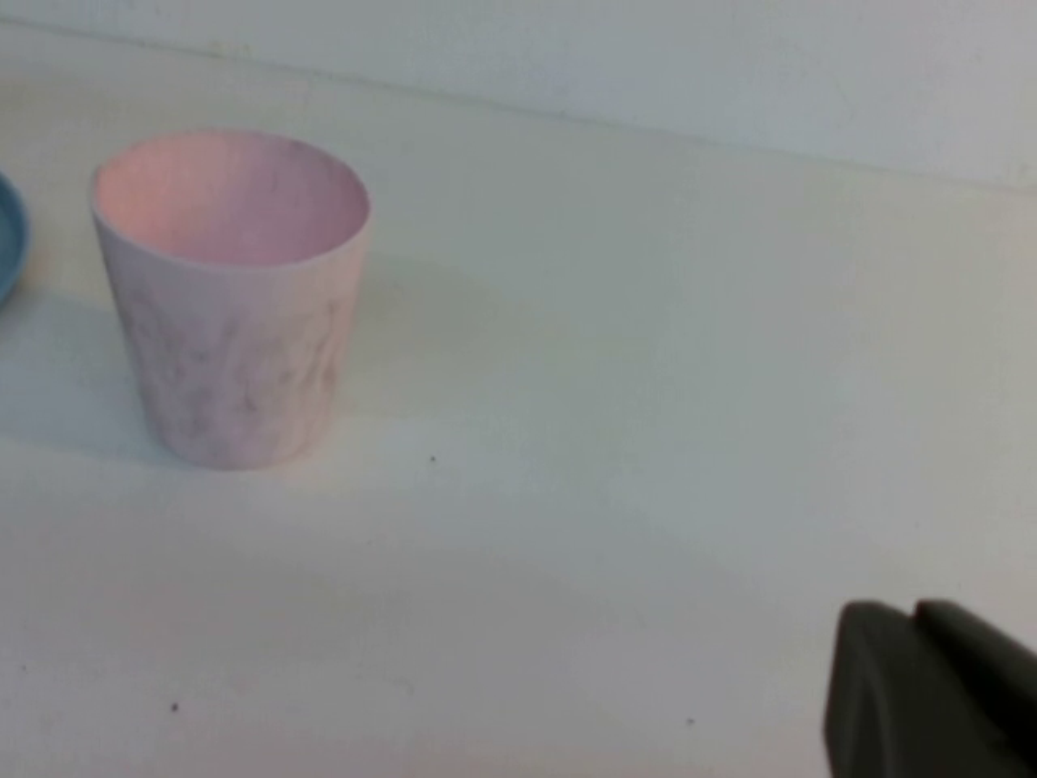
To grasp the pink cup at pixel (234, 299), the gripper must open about 6.7 cm.
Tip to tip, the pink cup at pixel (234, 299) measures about 10.7 cm.
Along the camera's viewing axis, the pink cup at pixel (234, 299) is 26.3 cm out.
